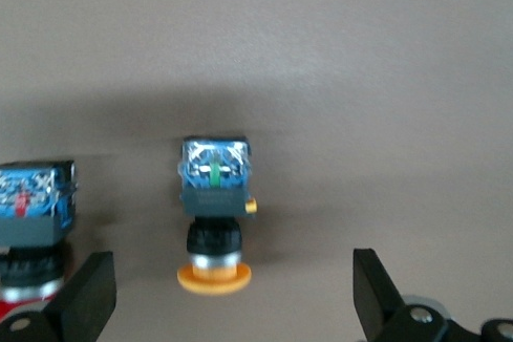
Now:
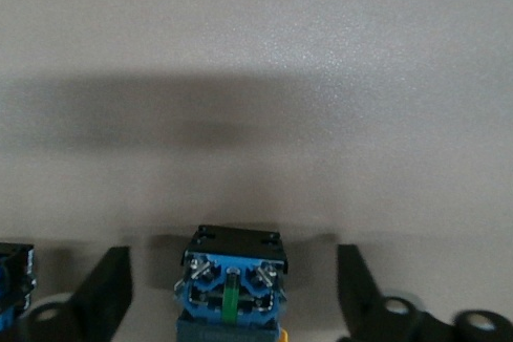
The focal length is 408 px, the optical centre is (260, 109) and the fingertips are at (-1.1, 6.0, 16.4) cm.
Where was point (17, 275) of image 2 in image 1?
[68, 176]
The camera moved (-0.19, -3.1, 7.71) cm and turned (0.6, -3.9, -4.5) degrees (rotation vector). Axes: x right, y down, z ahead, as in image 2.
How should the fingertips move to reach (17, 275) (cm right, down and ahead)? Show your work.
Match in image 1: (68, 176)
Lens distortion: small
Without the rotation = (68, 176) rotated by (-0.6, 3.9, 4.5) degrees = (96, 165)
Disparity in y = 165 − 275 = -110 px
Pixels from centre = 165 − 109 = 56 px
Depth = (focal length × move down − pixels from centre × move ahead) ÷ disparity = (408 × (-3.1) − 56 × 7.71) ÷ (-110) = (-1264.8 − 431.76) ÷ (-110) = -1696.56 ÷ (-110) = 15.4 cm
Right of the camera ≈ -9.3 cm
Down from the camera ≈ 6.4 cm
From the fingertips = (right, down, depth) − fingertips = (-9.3, 6.4, 15.4) − (-1.1, 6.0, 16.4) = (-8.2, 0.4, -1.0) cm
Would closing now pinch that exact spot? no
